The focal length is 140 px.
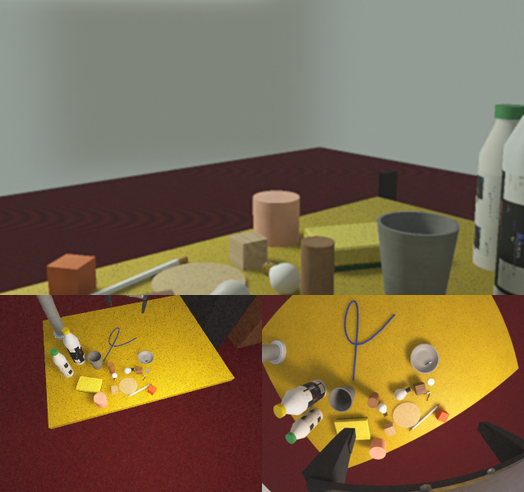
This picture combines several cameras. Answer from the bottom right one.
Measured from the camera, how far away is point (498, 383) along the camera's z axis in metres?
0.435

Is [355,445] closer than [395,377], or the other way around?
[395,377]

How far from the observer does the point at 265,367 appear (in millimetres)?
379

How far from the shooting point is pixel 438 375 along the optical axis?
42.0cm

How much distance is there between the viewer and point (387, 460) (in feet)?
5.408

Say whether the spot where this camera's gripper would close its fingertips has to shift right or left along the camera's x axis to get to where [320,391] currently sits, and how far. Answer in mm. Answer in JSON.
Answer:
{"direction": "left", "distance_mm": 241}

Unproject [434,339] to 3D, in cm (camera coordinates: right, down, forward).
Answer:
(13.0, -16.6, 38.9)

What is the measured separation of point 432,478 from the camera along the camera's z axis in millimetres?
1793

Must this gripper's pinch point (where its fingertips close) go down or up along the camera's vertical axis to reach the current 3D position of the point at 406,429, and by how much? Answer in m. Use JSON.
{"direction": "down", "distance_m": 0.094}

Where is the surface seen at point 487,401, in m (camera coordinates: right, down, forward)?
(1.233, 0.102, 1.490)

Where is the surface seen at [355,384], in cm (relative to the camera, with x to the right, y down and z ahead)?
(-11.7, -2.8, 41.7)

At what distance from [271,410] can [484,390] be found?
2.297 metres

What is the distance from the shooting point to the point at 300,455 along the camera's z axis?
1619 mm

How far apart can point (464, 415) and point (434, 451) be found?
23.74 inches

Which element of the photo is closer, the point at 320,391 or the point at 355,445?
the point at 320,391

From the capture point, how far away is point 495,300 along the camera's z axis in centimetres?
114.4

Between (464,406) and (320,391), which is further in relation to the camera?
(464,406)

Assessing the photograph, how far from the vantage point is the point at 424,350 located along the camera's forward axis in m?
0.393

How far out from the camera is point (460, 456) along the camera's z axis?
170.2cm

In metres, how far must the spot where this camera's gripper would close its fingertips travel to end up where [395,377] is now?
0.320

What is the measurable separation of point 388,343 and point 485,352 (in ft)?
1.146

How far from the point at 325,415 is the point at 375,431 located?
7.30 inches

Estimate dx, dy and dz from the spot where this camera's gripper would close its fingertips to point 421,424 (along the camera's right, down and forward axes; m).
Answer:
(0.074, 0.076, 0.356)

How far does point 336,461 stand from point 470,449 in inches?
84.05

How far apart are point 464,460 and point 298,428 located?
2168 millimetres
